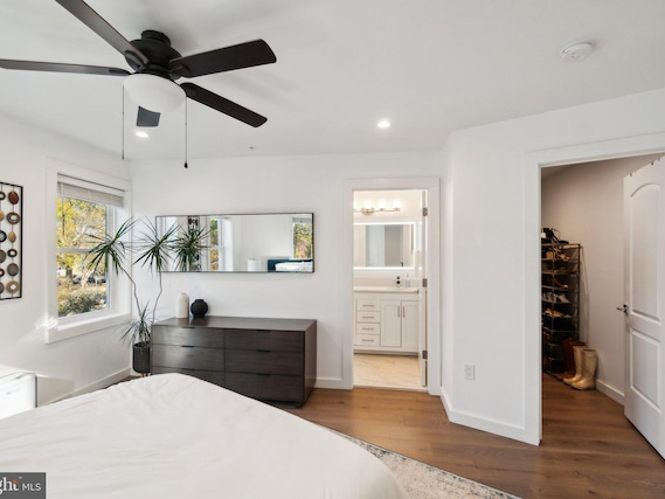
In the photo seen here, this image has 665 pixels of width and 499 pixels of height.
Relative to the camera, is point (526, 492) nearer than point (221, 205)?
Yes

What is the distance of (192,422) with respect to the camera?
1.29 meters

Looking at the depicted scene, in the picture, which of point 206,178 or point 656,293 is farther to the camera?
point 206,178

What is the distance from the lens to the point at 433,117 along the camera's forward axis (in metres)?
2.38

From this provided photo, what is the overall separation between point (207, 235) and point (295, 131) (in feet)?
5.03

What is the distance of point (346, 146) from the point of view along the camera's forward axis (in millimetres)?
3055

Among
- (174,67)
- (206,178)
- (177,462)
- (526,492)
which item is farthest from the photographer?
(206,178)

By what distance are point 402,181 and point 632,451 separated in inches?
107

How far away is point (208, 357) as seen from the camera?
9.62 ft

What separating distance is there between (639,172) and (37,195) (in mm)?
4841

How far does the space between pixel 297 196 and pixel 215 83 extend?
152cm

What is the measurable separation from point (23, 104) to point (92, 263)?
1402 millimetres

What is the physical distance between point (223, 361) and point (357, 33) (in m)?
2.74

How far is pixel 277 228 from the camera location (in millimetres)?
3333

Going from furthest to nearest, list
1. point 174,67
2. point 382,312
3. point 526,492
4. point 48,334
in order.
point 382,312
point 48,334
point 526,492
point 174,67

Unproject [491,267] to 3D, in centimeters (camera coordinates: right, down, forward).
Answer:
(126, 14, 246)

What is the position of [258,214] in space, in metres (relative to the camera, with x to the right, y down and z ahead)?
(-0.78, -0.37, 3.37)

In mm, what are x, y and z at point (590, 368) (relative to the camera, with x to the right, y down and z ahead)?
(2655, 1226, 3174)

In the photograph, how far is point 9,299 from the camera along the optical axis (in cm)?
247

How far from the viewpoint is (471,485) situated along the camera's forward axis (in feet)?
6.05

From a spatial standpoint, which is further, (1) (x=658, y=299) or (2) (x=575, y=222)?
(2) (x=575, y=222)

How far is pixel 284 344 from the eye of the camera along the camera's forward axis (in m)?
2.84

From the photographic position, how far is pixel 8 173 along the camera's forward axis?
8.06ft
